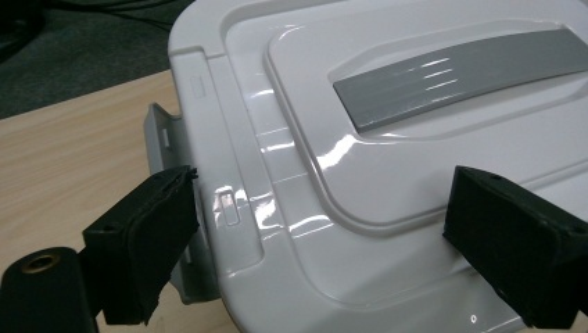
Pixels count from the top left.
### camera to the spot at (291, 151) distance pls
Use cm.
11.8 centimeters

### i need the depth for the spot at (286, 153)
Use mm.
117 millimeters

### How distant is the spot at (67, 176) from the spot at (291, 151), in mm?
218 millimeters

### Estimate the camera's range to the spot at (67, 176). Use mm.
239 millimeters

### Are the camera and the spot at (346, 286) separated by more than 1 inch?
yes

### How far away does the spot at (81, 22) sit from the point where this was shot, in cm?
123.7 centimeters

